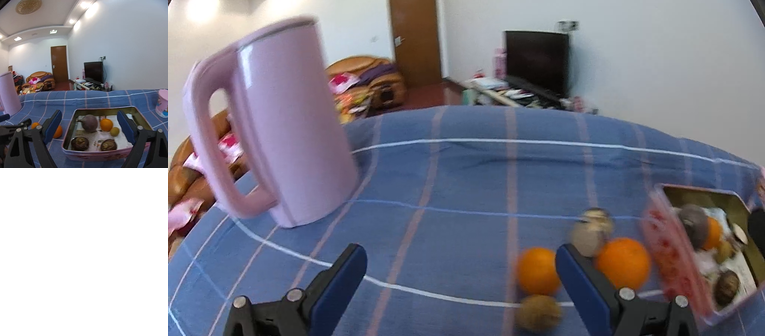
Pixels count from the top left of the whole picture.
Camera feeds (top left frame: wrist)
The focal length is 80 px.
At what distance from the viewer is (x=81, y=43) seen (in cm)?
249.6

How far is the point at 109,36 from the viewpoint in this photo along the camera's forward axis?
131.8 cm

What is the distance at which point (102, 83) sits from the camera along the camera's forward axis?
61.83 inches

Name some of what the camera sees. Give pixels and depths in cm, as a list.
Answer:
- pink tin [88, 154]: 9.8 cm

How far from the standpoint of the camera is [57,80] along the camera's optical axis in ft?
13.760

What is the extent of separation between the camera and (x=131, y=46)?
949 millimetres

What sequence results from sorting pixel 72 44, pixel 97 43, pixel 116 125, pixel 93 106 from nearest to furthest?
pixel 116 125, pixel 93 106, pixel 97 43, pixel 72 44

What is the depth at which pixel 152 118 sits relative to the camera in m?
0.188

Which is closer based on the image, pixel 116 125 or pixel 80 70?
pixel 116 125

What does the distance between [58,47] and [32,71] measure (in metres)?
1.844

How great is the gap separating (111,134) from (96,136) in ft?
0.139

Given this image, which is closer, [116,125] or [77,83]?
[116,125]

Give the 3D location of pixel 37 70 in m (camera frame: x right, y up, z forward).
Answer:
(-2.440, 0.762, 3.647)

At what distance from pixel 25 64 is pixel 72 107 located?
443.8 centimetres

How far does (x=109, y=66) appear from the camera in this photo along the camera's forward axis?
1489 millimetres

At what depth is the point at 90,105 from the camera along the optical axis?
297 millimetres

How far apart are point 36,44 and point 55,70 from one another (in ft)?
6.266

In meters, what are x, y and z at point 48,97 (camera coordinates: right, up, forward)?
(-0.168, -0.059, 0.345)
